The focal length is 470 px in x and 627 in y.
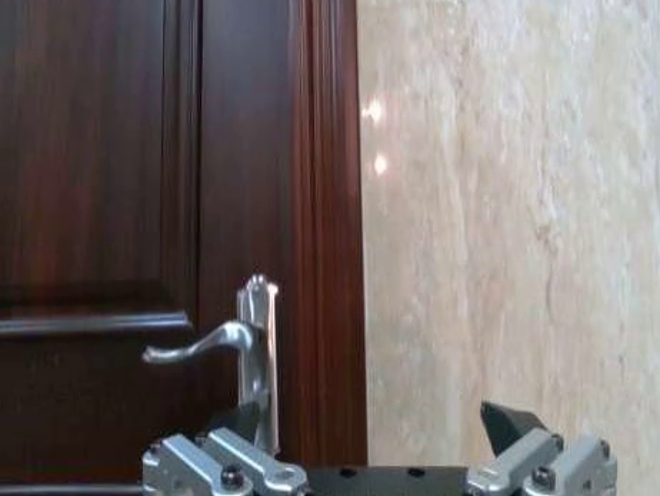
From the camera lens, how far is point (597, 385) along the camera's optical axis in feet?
1.188

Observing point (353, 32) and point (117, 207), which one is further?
point (117, 207)

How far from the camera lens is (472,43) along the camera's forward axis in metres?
0.404

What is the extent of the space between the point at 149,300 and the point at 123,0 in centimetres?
27.0

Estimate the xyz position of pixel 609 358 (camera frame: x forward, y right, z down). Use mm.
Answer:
(363, 225, 66)

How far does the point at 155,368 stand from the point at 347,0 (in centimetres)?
35.4

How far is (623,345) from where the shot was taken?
36.2 centimetres

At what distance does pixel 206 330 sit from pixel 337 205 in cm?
21.5

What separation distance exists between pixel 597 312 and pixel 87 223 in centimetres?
53.1

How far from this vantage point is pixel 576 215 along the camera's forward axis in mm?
377

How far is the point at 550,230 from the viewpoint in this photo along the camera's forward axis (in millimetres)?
379

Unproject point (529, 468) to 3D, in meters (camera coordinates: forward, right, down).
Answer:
(0.137, 0.061, 0.050)

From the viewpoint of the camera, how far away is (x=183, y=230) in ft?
1.736

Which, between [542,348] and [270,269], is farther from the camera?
[270,269]

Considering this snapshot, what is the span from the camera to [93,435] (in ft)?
1.732

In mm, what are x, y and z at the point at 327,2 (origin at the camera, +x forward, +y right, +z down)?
(407, -1, -160)

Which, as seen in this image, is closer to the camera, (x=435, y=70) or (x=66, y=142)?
(x=435, y=70)

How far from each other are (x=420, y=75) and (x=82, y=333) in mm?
430

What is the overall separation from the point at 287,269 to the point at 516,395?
0.678ft

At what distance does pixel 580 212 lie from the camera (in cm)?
37.6

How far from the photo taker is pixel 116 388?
20.77 inches
